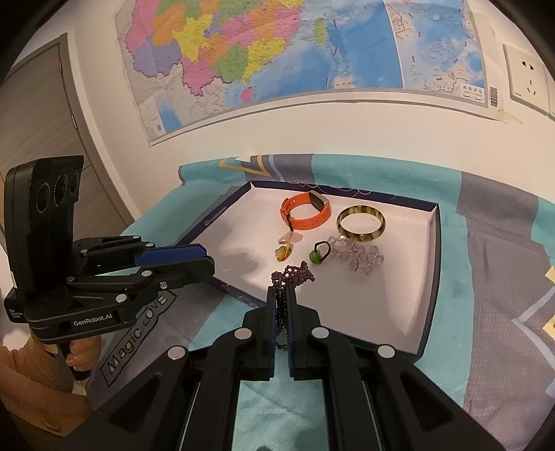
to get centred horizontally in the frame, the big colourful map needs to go right.
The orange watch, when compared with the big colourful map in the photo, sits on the right.
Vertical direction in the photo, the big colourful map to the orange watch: down.
